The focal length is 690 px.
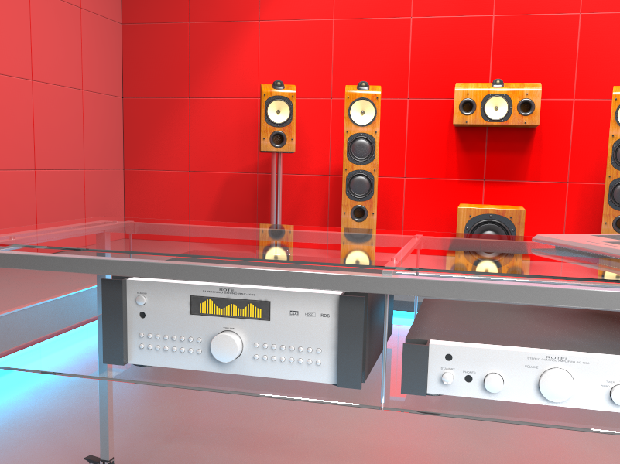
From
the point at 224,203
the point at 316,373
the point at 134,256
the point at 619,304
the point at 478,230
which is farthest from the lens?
the point at 224,203

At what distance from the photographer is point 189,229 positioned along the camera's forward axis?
4.65 ft

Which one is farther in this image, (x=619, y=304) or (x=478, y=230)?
(x=478, y=230)

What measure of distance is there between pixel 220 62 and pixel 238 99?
28 cm

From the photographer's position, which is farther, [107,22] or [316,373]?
[107,22]

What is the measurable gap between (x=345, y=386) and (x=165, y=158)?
13.2ft

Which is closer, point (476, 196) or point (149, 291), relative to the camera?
point (149, 291)

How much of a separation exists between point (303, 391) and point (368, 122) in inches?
119

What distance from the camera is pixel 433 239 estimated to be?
52.5 inches

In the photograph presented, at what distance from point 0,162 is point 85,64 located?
3.39 feet

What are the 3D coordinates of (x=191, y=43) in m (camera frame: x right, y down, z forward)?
(-0.80, -1.28, 4.71)

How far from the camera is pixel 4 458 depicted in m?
1.89

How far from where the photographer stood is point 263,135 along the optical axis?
4046 mm

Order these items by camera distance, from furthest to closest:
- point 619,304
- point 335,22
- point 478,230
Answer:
1. point 335,22
2. point 478,230
3. point 619,304

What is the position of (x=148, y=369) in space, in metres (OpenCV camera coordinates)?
(-0.27, 0.23, 1.15)

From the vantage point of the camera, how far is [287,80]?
4573 mm

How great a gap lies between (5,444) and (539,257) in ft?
5.38

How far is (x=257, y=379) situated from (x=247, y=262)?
0.93ft

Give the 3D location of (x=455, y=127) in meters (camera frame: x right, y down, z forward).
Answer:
(0.92, -0.66, 4.34)

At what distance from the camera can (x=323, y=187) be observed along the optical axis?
4580mm

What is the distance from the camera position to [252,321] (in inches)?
42.1

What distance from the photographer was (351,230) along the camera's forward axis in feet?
4.87

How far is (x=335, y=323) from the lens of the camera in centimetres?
104
